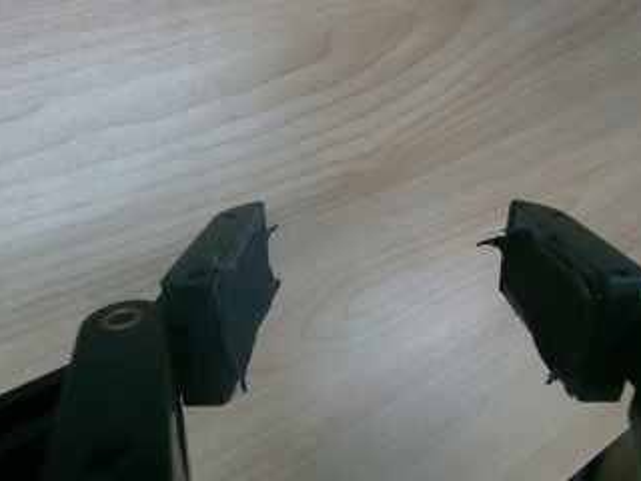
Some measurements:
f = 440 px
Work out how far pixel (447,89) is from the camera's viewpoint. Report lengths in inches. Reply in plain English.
From the lens, pixel (447,89) is about 8.9 inches away.
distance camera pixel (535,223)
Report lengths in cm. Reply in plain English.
From the viewpoint of this photo, pixel (535,223) is 9.1 centimeters away.
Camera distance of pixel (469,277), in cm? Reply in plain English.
The camera sees pixel (469,277) at a depth of 21.3 centimeters.
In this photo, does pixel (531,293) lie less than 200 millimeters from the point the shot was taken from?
Yes.
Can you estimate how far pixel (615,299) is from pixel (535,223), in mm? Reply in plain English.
distance from pixel (535,223) to pixel (615,299) is roughly 26 millimeters
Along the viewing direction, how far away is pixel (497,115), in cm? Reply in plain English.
Pixel (497,115) has a depth from the camera of 23.2 centimeters.
